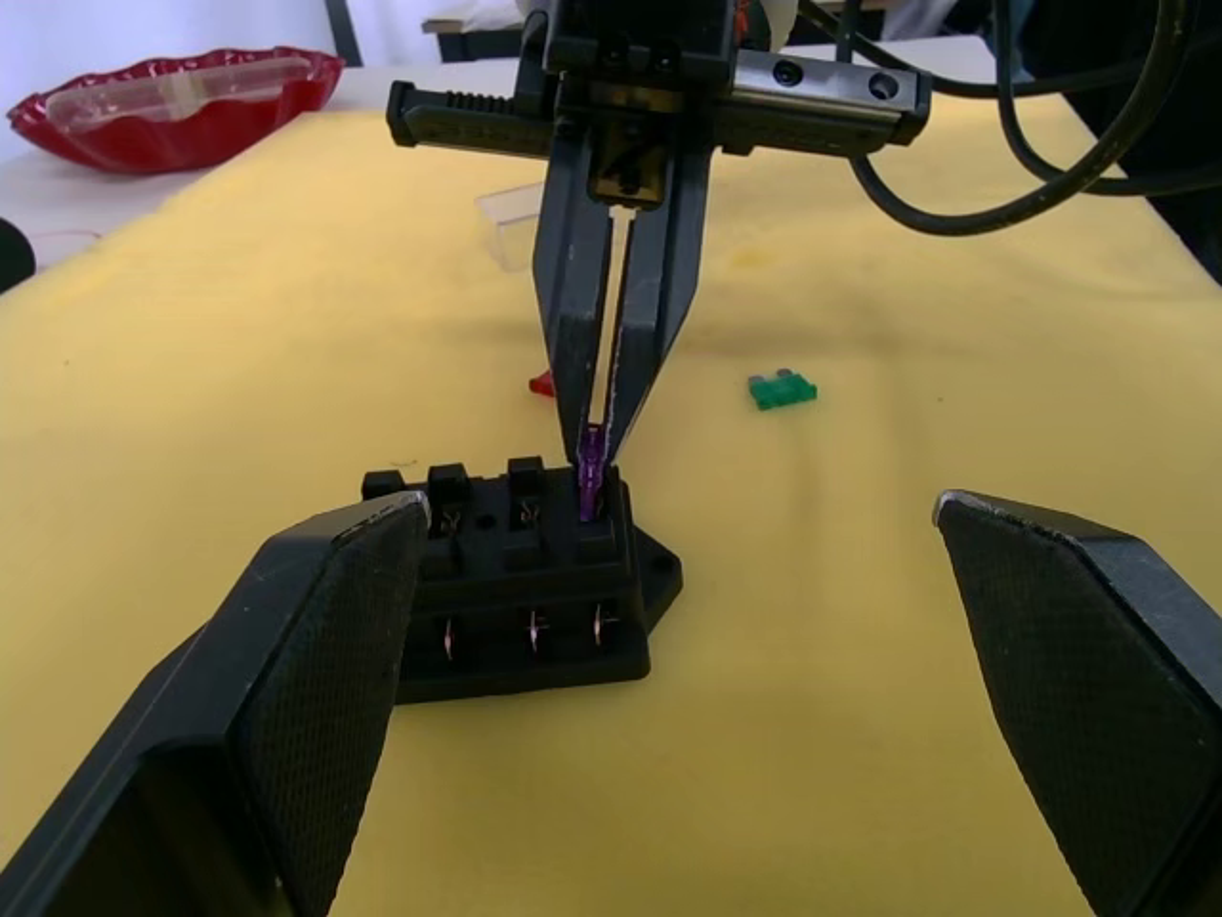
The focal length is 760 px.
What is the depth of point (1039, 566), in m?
0.08
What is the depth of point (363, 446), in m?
0.23
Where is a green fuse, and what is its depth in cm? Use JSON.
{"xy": [781, 392], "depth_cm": 22.6}
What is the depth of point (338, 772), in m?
0.07
